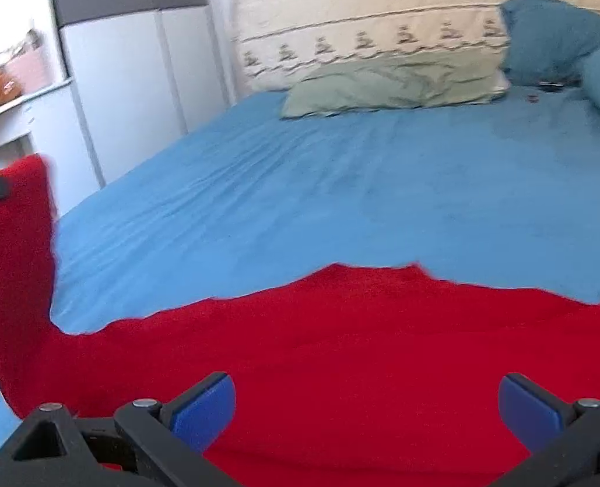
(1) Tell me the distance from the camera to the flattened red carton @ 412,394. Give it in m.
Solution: The camera can't see the flattened red carton from here.
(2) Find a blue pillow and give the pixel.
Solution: 551,33
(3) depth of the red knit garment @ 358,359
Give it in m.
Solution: 0.339m
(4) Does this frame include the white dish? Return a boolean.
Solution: false
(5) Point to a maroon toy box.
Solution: No maroon toy box in view, so I can't say.
